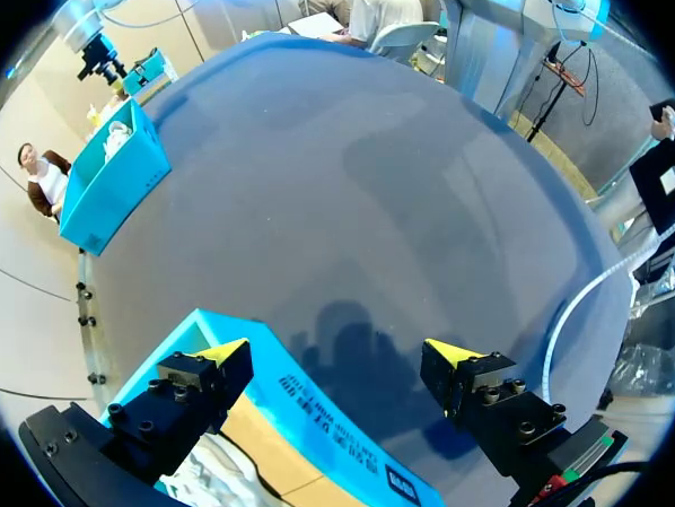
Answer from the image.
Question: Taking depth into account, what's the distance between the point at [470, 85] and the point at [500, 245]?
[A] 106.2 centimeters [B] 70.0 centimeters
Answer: B

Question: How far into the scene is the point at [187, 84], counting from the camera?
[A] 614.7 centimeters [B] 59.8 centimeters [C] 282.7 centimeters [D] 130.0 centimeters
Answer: B

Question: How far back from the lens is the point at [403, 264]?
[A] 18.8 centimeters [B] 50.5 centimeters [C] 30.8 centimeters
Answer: C

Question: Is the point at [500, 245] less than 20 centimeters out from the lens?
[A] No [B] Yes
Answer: A

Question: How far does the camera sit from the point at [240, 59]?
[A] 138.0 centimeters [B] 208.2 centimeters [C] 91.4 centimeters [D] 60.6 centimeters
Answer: D

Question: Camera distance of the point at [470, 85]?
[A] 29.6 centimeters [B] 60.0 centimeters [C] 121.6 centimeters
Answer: B

